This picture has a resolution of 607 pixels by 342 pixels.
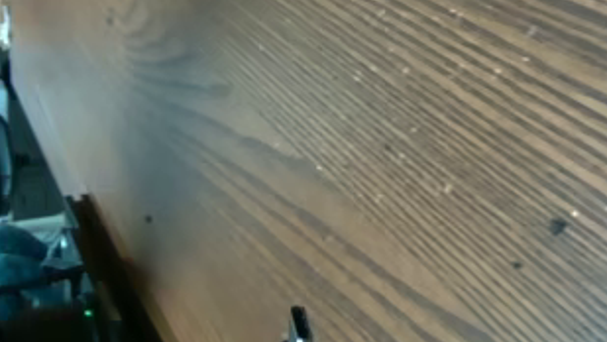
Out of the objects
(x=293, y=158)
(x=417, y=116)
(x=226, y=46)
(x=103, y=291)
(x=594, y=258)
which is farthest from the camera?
(x=103, y=291)

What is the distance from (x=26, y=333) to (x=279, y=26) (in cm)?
29.1

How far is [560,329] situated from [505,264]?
0.073 ft

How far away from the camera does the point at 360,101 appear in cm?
22.0

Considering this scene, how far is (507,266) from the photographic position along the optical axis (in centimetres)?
17.0

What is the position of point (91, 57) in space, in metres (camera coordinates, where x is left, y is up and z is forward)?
(0.170, 0.090, 0.518)

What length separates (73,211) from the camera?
0.562 m

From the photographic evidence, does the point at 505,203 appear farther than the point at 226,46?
No

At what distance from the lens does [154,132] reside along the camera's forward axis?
40.7cm

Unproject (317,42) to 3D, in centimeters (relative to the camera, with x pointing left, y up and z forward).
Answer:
(-0.5, 4.8, 24.0)

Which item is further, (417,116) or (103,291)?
(103,291)

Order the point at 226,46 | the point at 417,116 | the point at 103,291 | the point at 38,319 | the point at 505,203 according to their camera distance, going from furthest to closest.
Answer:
the point at 103,291 → the point at 38,319 → the point at 226,46 → the point at 417,116 → the point at 505,203

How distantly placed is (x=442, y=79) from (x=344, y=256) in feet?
0.265

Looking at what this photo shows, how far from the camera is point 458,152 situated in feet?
0.599

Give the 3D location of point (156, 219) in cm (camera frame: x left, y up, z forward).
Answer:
(9.6, -3.2, 41.9)

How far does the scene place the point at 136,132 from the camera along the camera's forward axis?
0.435 meters

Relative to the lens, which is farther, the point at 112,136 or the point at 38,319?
the point at 112,136

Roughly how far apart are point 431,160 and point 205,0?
0.176 m

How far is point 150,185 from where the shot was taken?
0.421m

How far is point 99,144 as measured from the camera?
52.5 cm

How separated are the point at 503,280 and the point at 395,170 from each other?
2.08 inches

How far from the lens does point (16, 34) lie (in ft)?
2.672

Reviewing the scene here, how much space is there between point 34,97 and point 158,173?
43.1 cm
